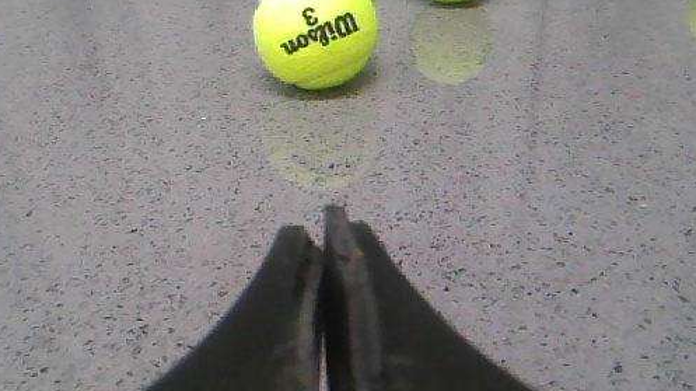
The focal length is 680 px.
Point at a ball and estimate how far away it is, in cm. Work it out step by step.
Pixel: (314, 17)
Edge pixels: (254, 26), (377, 26)
Apparent size = 377 - 254 = 123 px
Actual size ≈ 6.7 cm
Depth = focal length × actual size / apparent size = 680 × 6.7 / 123 = 37.0 cm
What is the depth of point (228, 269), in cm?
24.9
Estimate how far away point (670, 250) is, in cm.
24.3
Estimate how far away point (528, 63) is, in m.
0.413
